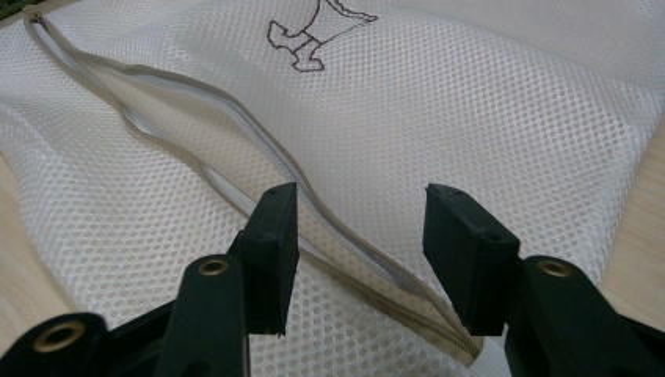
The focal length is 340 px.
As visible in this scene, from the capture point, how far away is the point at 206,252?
147 millimetres

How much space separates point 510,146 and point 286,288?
15.4cm

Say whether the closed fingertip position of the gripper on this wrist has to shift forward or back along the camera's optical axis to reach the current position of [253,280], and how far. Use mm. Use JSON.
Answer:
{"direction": "back", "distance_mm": 38}

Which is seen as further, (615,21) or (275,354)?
(615,21)

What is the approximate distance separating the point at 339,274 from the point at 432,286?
3.6 centimetres

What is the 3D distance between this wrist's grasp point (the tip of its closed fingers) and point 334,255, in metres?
0.034

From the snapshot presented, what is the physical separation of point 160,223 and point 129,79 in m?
0.099

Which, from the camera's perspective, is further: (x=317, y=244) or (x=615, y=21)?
(x=615, y=21)

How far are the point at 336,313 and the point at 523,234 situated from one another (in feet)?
0.304

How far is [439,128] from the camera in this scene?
189 millimetres

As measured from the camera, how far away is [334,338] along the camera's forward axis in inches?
4.91

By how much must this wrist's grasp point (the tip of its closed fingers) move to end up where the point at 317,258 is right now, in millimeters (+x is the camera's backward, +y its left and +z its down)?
(-27, 15, 22)

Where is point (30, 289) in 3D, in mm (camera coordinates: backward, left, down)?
(-149, 132, 45)

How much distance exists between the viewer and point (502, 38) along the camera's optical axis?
0.705 feet

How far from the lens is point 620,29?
244 millimetres

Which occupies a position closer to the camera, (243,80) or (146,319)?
(146,319)

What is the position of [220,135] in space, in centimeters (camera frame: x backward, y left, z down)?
(-18.5, 6.1, -2.8)

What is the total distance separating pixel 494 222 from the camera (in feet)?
0.254

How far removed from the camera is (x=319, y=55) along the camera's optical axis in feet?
0.715

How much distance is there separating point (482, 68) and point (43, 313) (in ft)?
0.837

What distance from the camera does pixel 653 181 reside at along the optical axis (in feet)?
0.589

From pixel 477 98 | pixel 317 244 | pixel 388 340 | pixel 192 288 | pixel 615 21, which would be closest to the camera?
pixel 192 288

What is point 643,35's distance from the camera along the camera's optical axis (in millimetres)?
240

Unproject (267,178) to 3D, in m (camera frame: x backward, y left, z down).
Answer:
(-0.169, 0.032, -0.005)

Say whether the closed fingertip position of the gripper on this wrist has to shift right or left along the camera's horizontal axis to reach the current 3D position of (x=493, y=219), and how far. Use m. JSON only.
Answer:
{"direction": "right", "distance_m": 0.028}

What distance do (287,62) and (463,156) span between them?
0.393 feet

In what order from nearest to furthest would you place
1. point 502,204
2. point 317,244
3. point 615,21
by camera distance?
point 317,244 < point 502,204 < point 615,21
